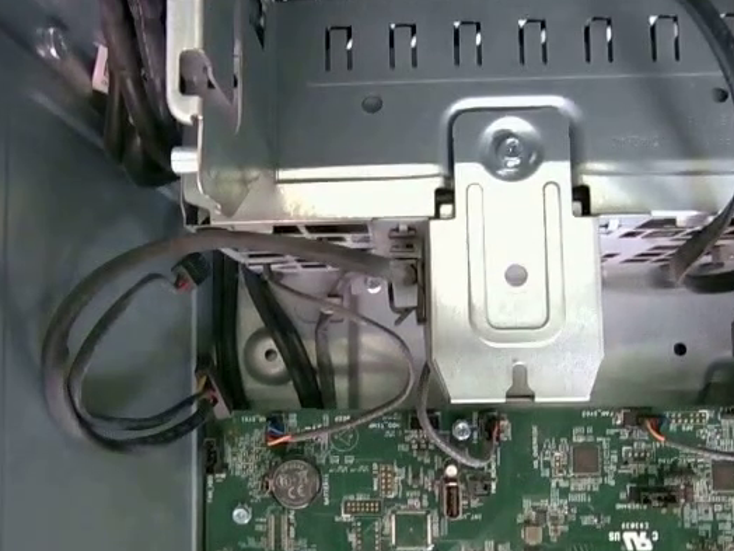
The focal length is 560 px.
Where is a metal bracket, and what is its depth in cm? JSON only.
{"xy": [514, 261], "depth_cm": 15.7}
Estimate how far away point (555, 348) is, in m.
0.155
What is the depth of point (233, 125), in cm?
12.2
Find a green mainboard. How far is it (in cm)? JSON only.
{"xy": [586, 509], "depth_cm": 23.2}
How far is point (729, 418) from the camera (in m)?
0.231
